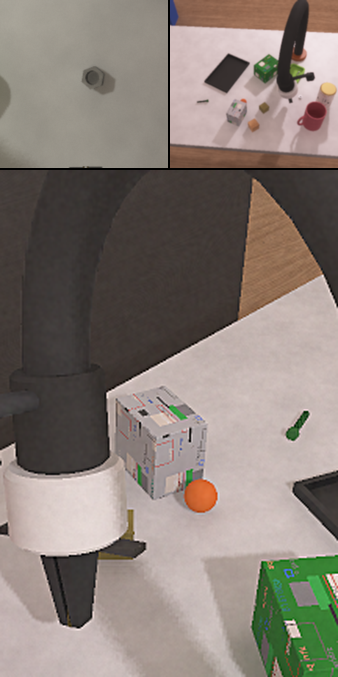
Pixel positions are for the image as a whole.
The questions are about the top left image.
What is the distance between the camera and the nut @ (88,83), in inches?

about 7.4 in

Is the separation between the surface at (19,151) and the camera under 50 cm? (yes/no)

yes

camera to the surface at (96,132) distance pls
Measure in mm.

about 193 mm

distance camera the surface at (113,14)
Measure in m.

about 0.189 m

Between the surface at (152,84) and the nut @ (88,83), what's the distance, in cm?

about 4.0 cm

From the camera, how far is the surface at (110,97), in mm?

about 191 mm

